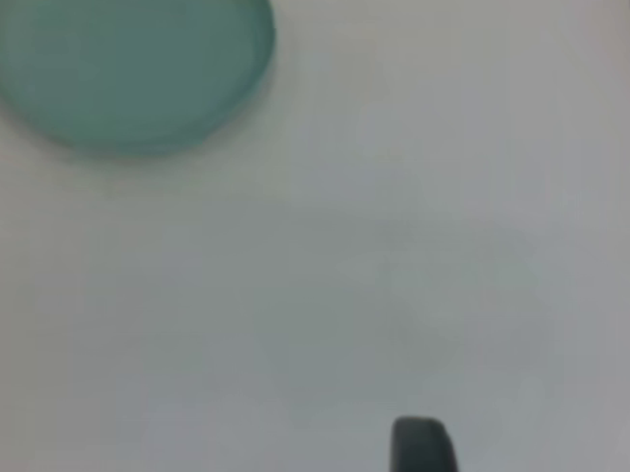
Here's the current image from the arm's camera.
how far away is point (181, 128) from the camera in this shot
53.1 centimetres
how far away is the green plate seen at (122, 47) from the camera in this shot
55.9 centimetres
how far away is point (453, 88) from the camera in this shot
58.5 centimetres
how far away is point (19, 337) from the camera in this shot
45.1 centimetres
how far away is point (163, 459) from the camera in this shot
42.7 centimetres
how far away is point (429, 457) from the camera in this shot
10.9 centimetres
